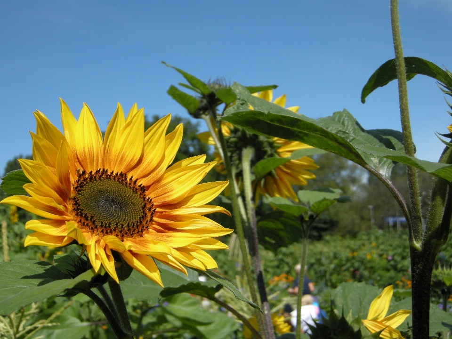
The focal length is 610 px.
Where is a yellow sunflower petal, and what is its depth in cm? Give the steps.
Pixel: (89, 141)
Opposite edges: (84, 102), (92, 170)
Span in pixels = √((92 - 84)² + (170 - 102)²) = 68 px
True span ≈ 4.9 cm
Distance = focal length · true span / span in pixels = 610 · 4.9 / 68 = 44.0 cm
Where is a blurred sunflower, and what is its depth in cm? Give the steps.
Pixel: (264, 151)
Opposite edges: (211, 117), (307, 183)
Span in pixels = √((307 - 211)² + (183 - 117)²) = 116 px
True span ≈ 13.5 cm
Distance = focal length · true span / span in pixels = 610 · 13.5 / 116 = 71.0 cm
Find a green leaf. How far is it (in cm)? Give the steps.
Pixel: (314, 130)
Opposite edges: (229, 108), (401, 149)
Span in pixels = √((401 - 229)² + (149 - 108)²) = 177 px
True span ≈ 12.1 cm
Distance = focal length · true span / span in pixels = 610 · 12.1 / 177 = 41.7 cm
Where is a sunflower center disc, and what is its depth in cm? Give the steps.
Pixel: (111, 204)
Opposite edges: (74, 190), (151, 220)
Span in pixels = √((151 - 74)² + (220 - 190)²) = 83 px
True span ≈ 5.9 cm
Distance = focal length · true span / span in pixels = 610 · 5.9 / 83 = 43.4 cm
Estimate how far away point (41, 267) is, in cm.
39.0
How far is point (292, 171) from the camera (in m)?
0.715
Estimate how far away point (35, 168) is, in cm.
38.2
